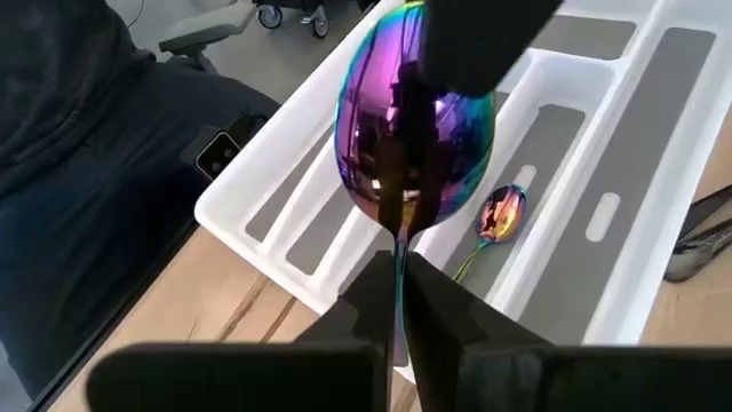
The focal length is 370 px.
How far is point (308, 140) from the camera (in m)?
0.365
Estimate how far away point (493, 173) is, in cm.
29.1
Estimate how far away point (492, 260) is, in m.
0.256
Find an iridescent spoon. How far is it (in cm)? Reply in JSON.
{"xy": [413, 129], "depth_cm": 8.5}
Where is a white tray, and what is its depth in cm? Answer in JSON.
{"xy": [573, 285], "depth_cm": 23.3}
